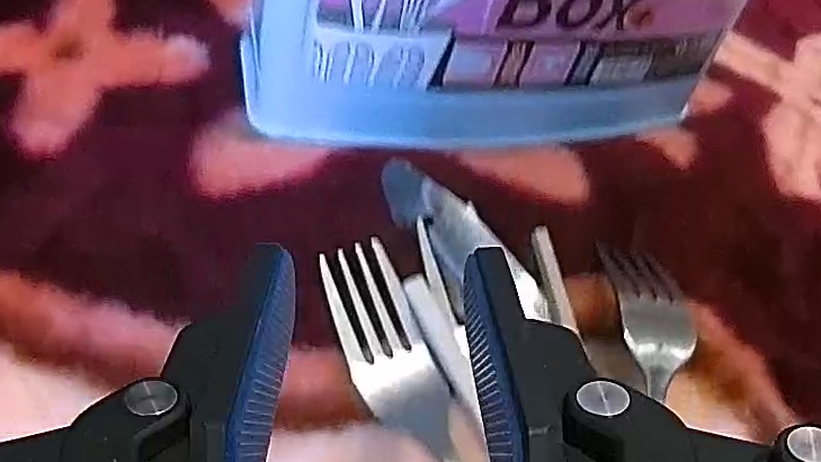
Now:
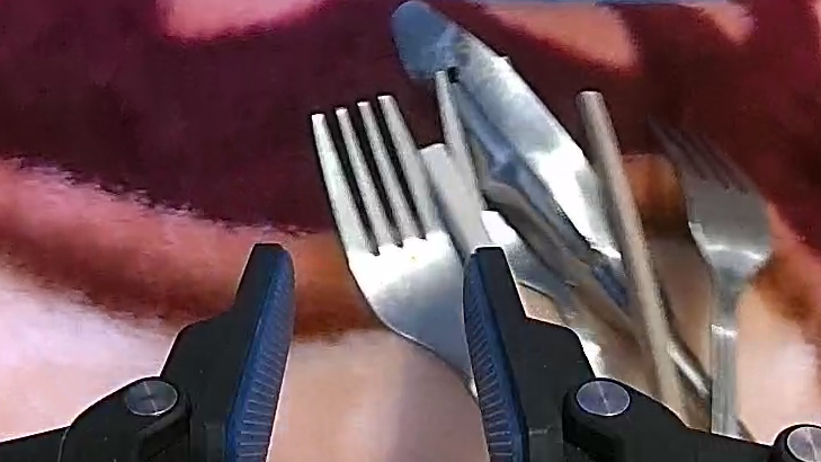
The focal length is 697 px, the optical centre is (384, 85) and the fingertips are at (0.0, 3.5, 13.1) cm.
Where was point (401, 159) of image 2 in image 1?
[388, 289]
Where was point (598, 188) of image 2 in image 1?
[546, 308]
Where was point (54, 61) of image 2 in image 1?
[109, 214]
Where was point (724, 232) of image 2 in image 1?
[652, 337]
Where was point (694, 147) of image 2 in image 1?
[633, 265]
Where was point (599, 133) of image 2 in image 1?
[547, 263]
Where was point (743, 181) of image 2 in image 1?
[675, 292]
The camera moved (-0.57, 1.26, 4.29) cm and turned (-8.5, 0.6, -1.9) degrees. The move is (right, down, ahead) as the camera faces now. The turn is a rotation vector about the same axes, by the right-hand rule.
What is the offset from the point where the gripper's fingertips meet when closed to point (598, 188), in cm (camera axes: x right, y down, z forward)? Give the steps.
In image 1: (546, 308)
Lens distortion: small
Corrected for the turn = (546, 308) rotated by (8.5, -0.6, 1.9) degrees = (527, 203)
Shift in x = 527 − 598 = -71 px
Pixels from centre = 527 − 384 = 143 px
Depth = (focal length × move right − pixels from centre × move ahead) / shift = (697 × (-0.57) − 143 × 4.29) / (-71) = (-397.29 − 613.47) / (-71) = -1010.76 / (-71) = 14.2 cm
Right of the camera ≈ 4.5 cm
Down from the camera ≈ 2.2 cm
Offset = (right, down, depth) − fingertips = (4.5, 2.2, 14.2) − (0.0, 3.5, 13.1) = (4.5, -1.3, 1.1) cm
If I closed now, would that point be between the fingertips? maybe
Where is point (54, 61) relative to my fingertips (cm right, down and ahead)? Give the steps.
In image 1: (109, 214)
Lens distortion: too large to triangulate
Estimated depth ≈ 15.5 cm
Right of the camera ≈ -8.0 cm
Down from the camera ≈ -0.6 cm
Offset = (right, down, depth) − fingertips = (-8.0, -0.6, 15.5) − (0.0, 3.5, 13.1) = (-8.0, -4.1, 2.4) cm
If I closed now, would that point be between the fingertips? no
